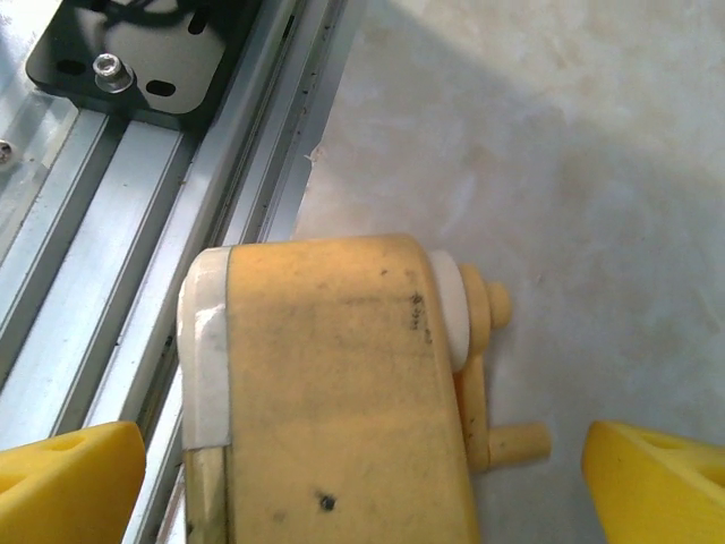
Range to the yellow pencil sharpener at (330, 387)? In inches, please. Answer: 3.8 in
Compute the depth of the spot at (330, 261) in camera coordinates. In inches, please. Answer: 4.2 in
Report the point-to-point distance between the yellow pencil sharpener at (330, 387) and the spot at (95, 95). In inches, please. Answer: 5.6 in
What depth does the camera see the spot at (446, 197) at? In inches, please. Answer: 6.5 in
